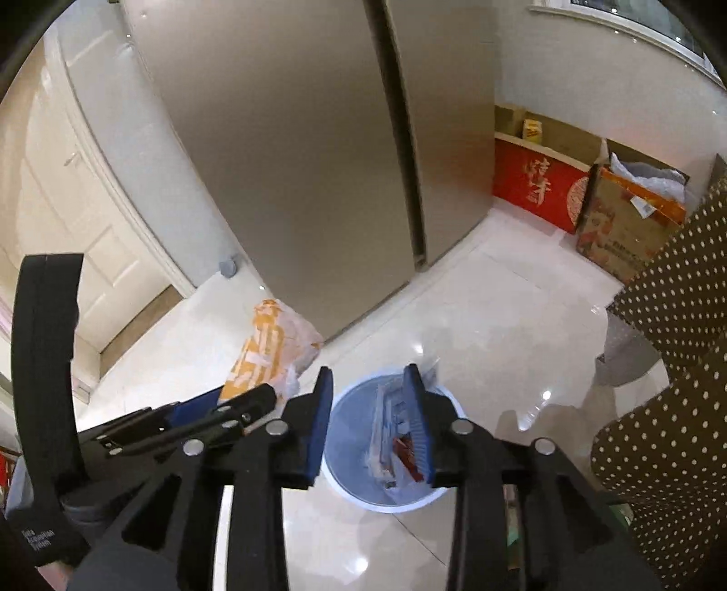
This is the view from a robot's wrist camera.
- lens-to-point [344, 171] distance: 53.0 centimetres
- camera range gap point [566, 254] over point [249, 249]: 35.0 centimetres
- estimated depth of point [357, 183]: 57.2 centimetres
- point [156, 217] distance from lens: 89.8 centimetres
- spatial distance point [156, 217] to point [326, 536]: 127.7 centimetres
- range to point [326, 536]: 49.4 centimetres
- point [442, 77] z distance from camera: 50.9 centimetres
